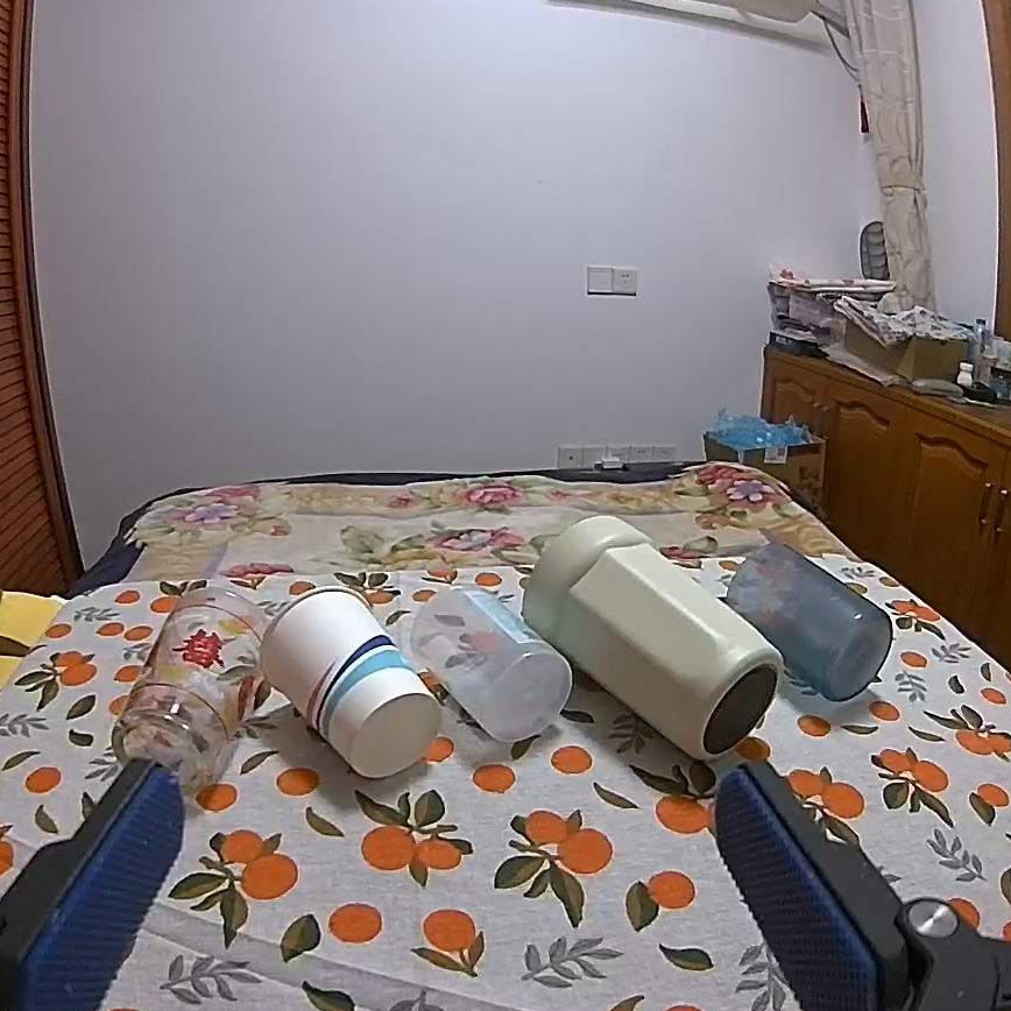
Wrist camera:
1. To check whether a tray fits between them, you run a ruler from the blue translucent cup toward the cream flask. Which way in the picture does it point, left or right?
Left
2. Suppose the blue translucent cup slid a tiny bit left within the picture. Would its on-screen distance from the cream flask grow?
No
